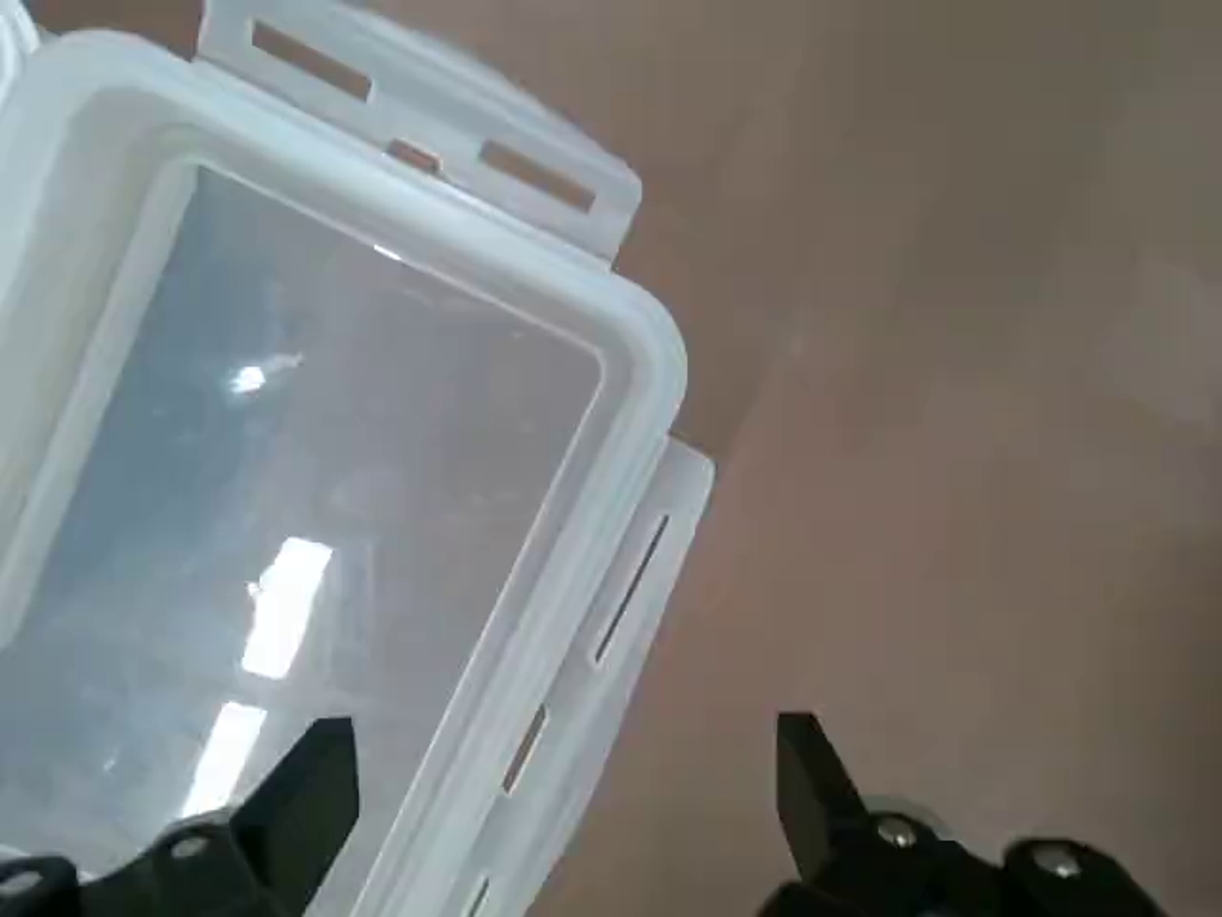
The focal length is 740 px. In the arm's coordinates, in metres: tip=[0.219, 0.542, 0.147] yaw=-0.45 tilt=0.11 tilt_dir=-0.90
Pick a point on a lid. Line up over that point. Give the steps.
Lid: at (327, 476)
Where the gripper would land: (562, 598)
Offset right in the picture ≈ -0.084 m
Offset up in the picture ≈ 0.032 m
Picture right, in the arm's axes = (cos(yaw), sin(yaw)) = (cos(-0.45), sin(-0.45)) = (0.900, -0.435)
Picture up, in the arm's axes = (-sin(yaw), cos(yaw)) = (0.435, 0.900)
Move = offset right · picture right + offset up · picture up = -0.084 · (0.900, -0.435) + 0.032 · (0.435, 0.900) = (-0.062, 0.065) m
Goal = tip + move = (0.219, 0.542) + (-0.062, 0.065) = (0.157, 0.607) m
Length of the move = √((-0.062)² + 0.065²) = 0.090 m
Lined up already (within 0.02 m)? 0.090 ≥ 0.02, so no
